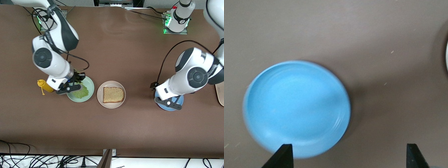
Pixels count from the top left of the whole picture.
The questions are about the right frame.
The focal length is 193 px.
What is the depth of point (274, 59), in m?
0.368
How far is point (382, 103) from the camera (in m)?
0.405
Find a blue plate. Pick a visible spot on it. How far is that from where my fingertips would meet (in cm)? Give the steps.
Where the fingertips would meet: pixel (350, 147), depth ~ 16.4 cm
Blue plate: pixel (296, 107), depth ~ 38.4 cm
Ahead = object depth - fingertip depth = 38.4 - 16.4 = 22.0 cm
Right of the fingertips ~ -12.2 cm
Down from the fingertips ~ 0.3 cm
Distance = sqrt(ahead**2 + right**2 + down**2) = sqrt(22.0**2 + (-12.2)**2 + 0.3**2) = 25.2 cm
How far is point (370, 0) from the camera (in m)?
0.359
